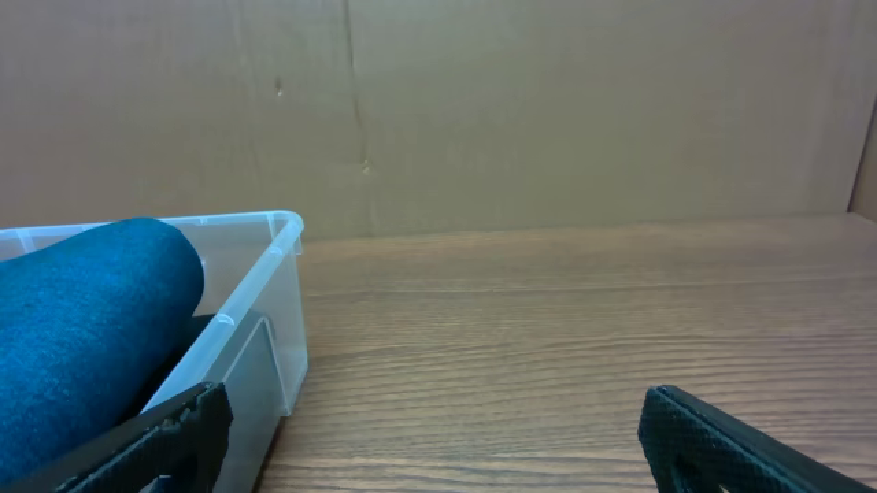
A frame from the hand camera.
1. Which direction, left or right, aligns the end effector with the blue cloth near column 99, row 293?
Should be left.
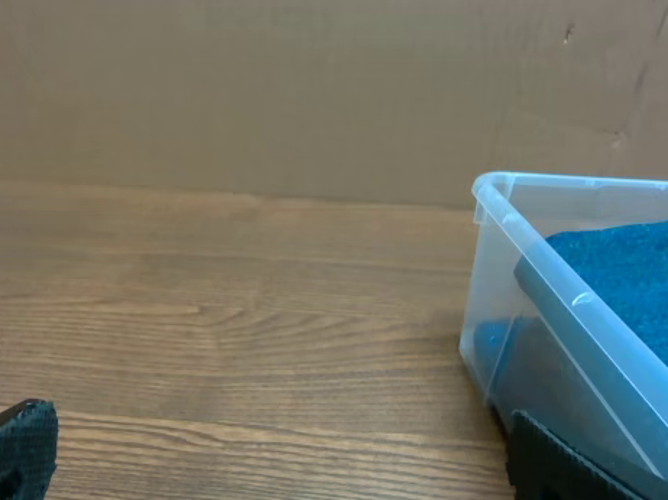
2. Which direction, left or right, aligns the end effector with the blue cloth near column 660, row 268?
Should be right.
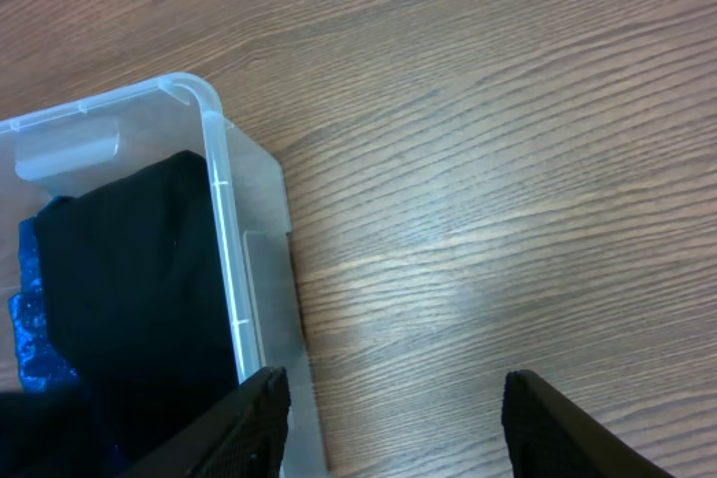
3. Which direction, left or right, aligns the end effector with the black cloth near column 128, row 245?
Should be left.
